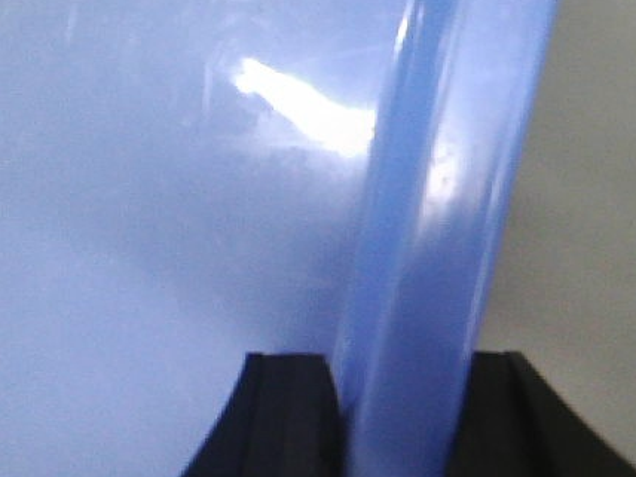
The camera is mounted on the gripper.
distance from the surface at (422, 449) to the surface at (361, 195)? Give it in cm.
7.3
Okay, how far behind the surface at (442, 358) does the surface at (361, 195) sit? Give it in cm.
5.9
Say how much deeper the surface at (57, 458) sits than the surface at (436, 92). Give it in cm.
6.7
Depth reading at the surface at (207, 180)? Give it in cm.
16.6
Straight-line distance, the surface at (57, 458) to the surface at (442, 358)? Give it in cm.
11.9
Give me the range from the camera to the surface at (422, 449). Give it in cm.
9.2
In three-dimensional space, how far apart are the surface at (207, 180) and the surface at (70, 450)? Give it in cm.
7.2
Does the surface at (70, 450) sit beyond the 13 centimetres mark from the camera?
yes
